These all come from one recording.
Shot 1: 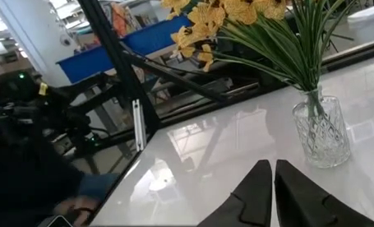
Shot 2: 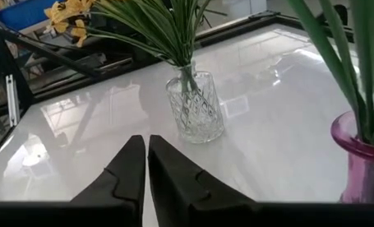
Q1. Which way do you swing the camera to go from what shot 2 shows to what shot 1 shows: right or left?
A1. Left.

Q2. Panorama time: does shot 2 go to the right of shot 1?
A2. Yes.

